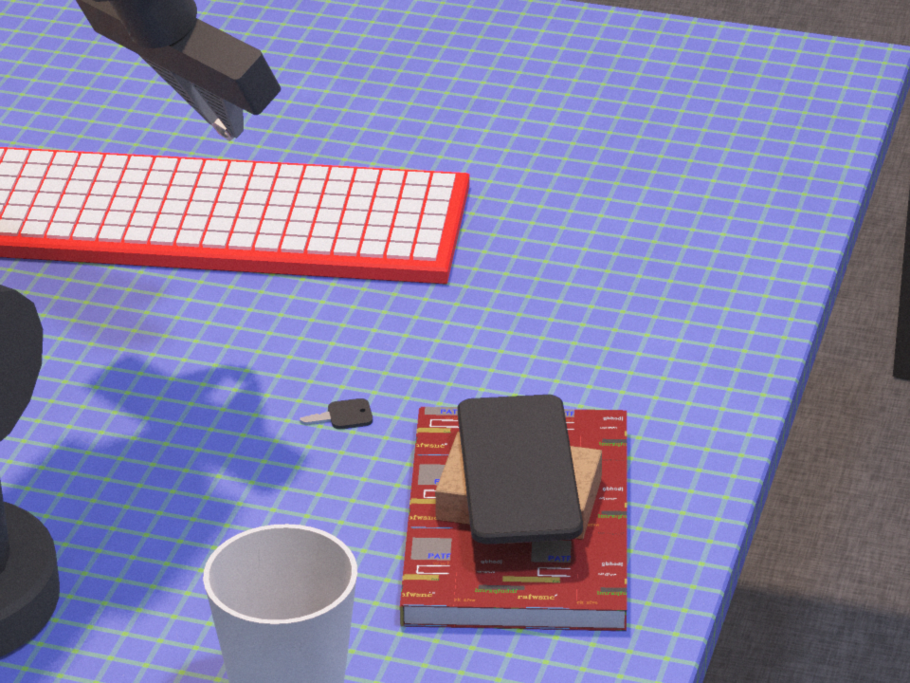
- What distance separates the phone located at (518, 470) from the camera, in centimeters? Leave out the unit.
= 182
- What's the camera depth reading for the key located at (343, 415), in centimeters? Leave out the unit.
= 195
- How far from the camera would you say the keyboard located at (230, 214) is, in centimeters? Leave out the unit.
= 212
- What's the z-distance of the spot at (456, 487) from the camera, in centimeters? Leave out the unit.
= 182
